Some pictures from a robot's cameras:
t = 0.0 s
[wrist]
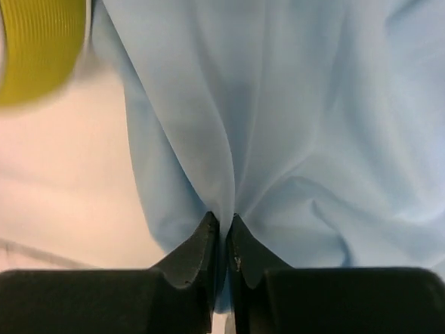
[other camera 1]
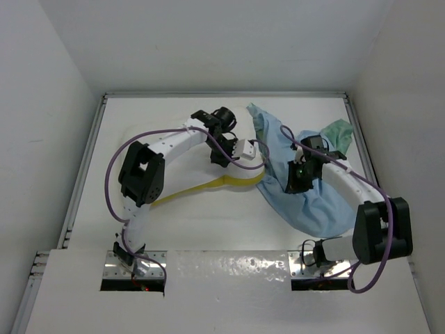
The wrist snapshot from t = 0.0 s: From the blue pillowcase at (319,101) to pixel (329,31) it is 36 mm.
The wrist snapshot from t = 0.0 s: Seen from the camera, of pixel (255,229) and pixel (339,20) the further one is pixel (255,229).
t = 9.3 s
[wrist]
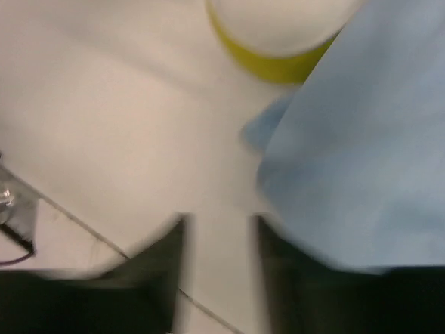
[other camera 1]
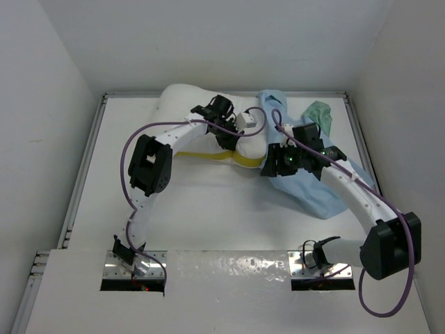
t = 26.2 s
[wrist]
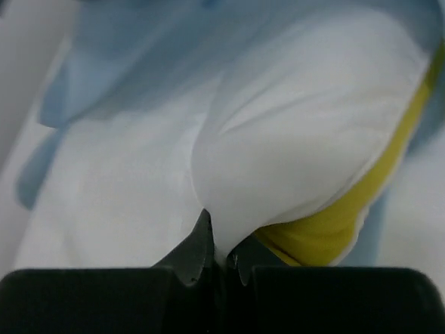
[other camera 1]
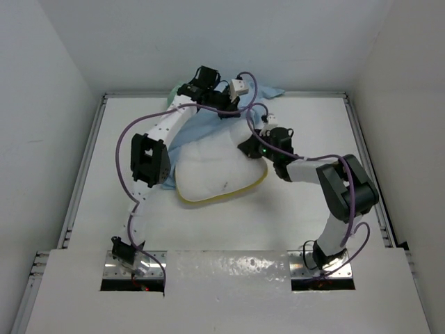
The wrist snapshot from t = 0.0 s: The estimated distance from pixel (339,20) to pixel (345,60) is 20 mm.
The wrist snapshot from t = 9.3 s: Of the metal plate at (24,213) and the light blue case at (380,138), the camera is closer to the light blue case.
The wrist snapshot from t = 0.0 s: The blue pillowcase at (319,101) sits 167 mm from the camera.
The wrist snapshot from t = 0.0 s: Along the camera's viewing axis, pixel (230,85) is 171 mm out.
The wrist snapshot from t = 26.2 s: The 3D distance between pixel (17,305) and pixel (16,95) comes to 770 mm.
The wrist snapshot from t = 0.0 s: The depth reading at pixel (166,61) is 168 mm.
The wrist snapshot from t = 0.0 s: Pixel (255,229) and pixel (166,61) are 115 mm apart.
